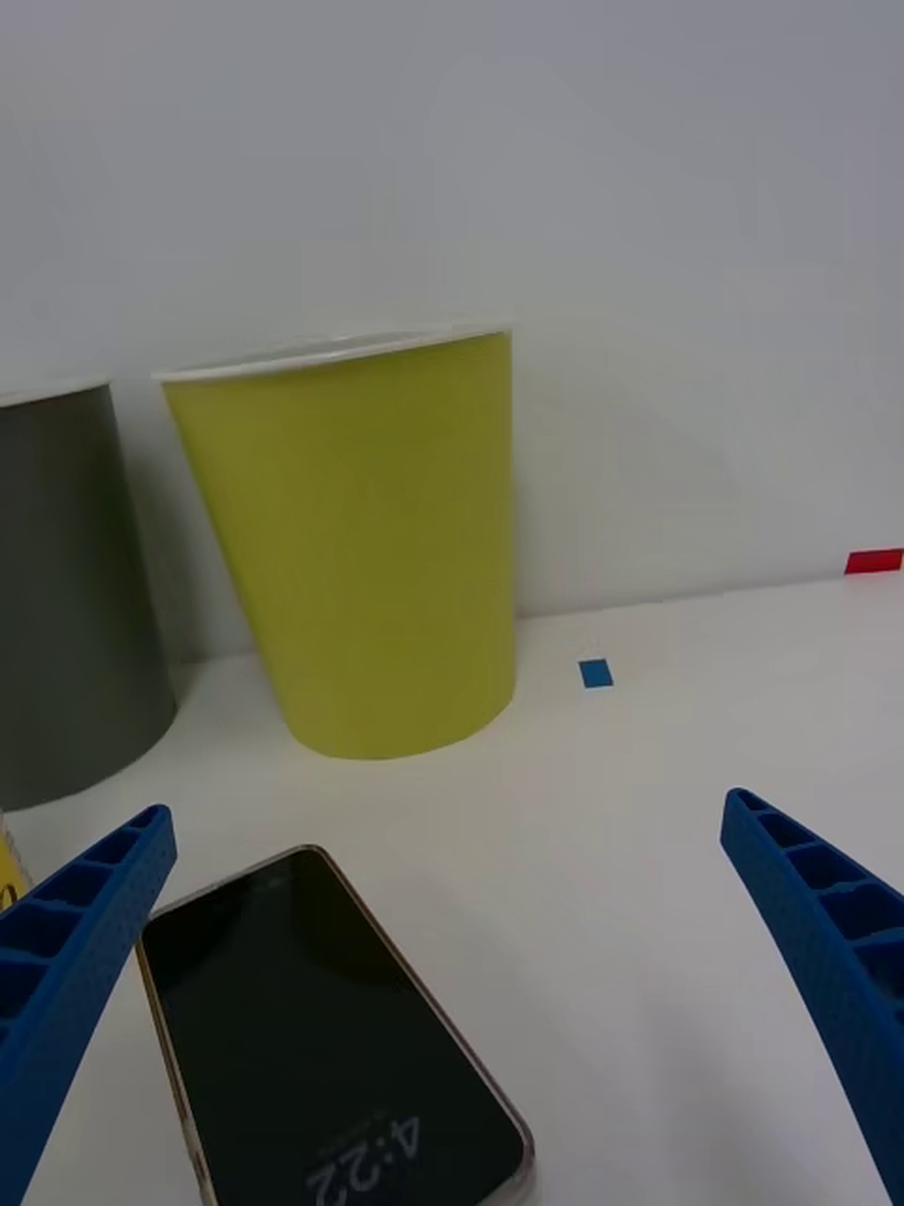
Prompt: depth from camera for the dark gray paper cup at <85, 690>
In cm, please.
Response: 43.1cm

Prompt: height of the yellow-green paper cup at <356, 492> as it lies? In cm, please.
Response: 22.6cm

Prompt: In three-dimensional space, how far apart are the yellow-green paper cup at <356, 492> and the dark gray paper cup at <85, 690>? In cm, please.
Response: 21.0cm

